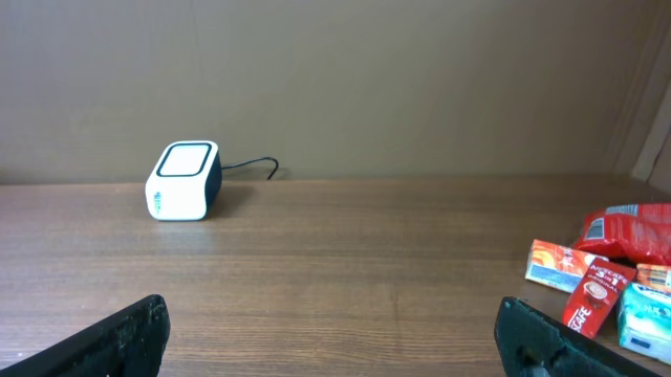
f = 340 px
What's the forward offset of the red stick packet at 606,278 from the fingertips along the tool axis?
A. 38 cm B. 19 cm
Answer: B. 19 cm
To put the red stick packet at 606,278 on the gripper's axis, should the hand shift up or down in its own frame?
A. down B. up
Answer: A. down
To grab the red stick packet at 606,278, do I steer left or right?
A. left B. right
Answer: B. right
